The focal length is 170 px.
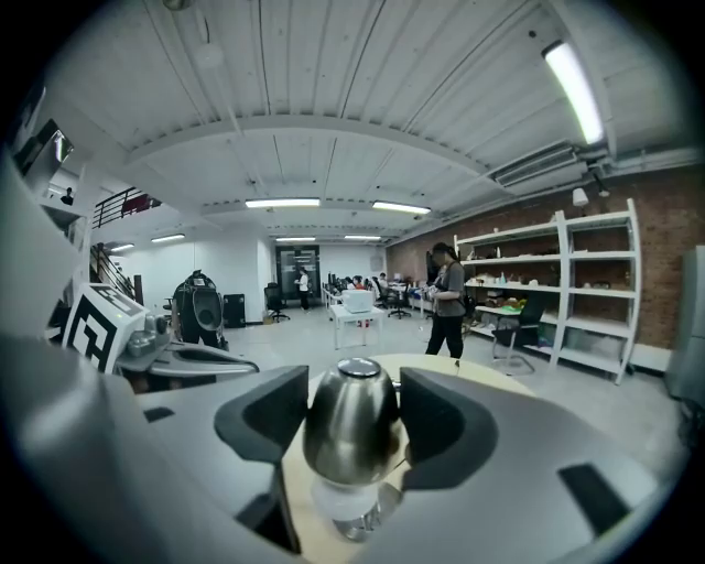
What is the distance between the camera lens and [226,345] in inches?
82.26

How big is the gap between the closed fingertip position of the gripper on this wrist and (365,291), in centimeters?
197.7

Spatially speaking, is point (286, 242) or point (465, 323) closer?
point (465, 323)

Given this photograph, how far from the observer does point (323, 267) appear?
5197mm

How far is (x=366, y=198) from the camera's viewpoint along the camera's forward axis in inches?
127.97

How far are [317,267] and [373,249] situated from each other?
1.964m

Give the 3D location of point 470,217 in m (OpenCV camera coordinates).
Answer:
(2.647, -1.519, 3.174)

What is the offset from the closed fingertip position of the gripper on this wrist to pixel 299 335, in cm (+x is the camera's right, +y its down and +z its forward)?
(-114.9, 101.8, 319.5)

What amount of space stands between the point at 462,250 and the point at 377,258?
2751 mm

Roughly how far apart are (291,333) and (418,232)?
178.74 inches

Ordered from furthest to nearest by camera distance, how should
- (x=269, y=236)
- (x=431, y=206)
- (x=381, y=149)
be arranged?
(x=269, y=236), (x=431, y=206), (x=381, y=149)

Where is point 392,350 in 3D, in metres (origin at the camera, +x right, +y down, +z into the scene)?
(0.631, 1.095, 2.588)

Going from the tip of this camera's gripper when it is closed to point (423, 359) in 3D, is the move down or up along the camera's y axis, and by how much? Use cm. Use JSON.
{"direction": "down", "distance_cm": 36.1}

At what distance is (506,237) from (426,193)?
5.574ft

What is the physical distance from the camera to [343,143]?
166.3 cm

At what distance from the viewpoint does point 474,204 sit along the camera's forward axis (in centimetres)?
312.5

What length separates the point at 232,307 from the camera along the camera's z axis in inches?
144.69

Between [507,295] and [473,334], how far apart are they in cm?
96.7

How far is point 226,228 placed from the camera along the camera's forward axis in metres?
3.687

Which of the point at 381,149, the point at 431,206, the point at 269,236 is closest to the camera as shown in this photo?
the point at 381,149

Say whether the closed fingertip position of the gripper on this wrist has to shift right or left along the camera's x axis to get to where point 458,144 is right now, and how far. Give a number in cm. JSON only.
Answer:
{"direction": "right", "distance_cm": 133.1}

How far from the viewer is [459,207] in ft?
11.256

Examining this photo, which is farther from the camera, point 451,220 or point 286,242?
point 286,242

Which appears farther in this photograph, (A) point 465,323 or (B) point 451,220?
(B) point 451,220

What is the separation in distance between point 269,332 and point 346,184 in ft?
11.385

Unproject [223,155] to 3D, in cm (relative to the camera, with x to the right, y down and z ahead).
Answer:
(-166.9, -163.6, 146.3)

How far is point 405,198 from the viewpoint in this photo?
10.668 feet
